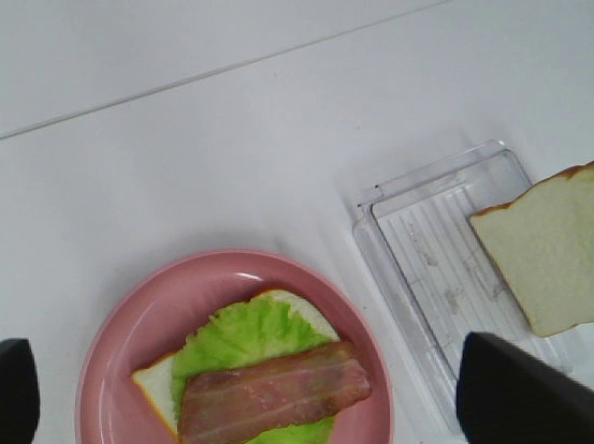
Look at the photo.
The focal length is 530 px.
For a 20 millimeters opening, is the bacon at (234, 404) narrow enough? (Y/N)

N

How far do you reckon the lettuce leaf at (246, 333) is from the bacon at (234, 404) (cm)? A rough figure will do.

That's roughly 5 centimeters.

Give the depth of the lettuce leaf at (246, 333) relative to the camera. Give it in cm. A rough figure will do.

Estimated at 36 centimeters.

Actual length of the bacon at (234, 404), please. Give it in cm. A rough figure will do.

It's 13 centimeters long.

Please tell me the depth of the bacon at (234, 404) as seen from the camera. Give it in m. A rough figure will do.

Its depth is about 0.34 meters.

